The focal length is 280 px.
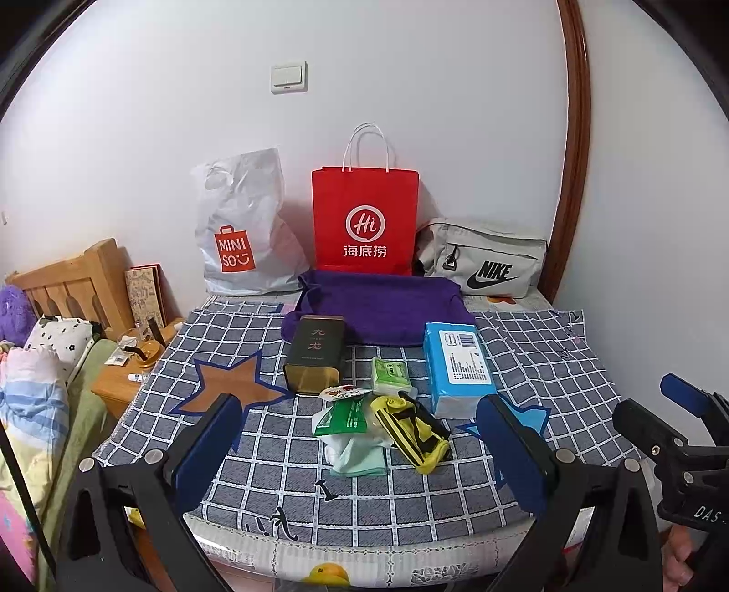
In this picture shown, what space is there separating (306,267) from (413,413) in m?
0.452

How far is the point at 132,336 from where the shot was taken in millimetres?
683

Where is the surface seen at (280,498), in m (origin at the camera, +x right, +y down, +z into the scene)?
(-0.092, 0.211, 0.266)

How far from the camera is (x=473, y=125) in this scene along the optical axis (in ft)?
1.817

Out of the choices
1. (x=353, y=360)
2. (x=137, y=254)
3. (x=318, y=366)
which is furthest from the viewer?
(x=137, y=254)

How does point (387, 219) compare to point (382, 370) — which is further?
point (387, 219)

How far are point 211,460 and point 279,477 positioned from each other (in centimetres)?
26.3

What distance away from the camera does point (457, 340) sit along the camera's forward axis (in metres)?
0.425

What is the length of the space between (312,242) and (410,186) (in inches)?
12.10

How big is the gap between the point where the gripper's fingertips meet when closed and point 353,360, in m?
0.338

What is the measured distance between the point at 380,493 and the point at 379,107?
758 millimetres

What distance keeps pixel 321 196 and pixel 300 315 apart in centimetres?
26.0

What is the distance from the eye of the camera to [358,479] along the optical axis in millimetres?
297

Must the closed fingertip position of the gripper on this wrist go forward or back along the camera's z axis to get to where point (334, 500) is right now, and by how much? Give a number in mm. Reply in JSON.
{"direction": "forward", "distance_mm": 141}

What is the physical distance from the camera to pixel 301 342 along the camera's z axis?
41.0cm

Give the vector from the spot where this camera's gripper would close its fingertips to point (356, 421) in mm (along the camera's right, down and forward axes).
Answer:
(-4, 79, 158)

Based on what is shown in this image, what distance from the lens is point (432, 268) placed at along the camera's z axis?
671mm

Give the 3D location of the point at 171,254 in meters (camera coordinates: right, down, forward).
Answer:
(-0.596, -0.196, 0.727)

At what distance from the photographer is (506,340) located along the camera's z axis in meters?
0.504

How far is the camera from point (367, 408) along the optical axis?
1.049 feet

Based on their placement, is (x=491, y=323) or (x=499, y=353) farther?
(x=491, y=323)

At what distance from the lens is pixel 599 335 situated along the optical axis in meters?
0.554

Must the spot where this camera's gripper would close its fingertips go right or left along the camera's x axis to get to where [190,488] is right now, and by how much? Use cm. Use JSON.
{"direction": "left", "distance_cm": 5.1}

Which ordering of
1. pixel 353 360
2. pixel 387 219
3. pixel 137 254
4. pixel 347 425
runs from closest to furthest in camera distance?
pixel 347 425, pixel 353 360, pixel 387 219, pixel 137 254

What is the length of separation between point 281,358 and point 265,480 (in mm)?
216

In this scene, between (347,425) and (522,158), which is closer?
(347,425)

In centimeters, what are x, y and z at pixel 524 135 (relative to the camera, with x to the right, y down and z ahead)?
(45.3, -50.2, 55.4)
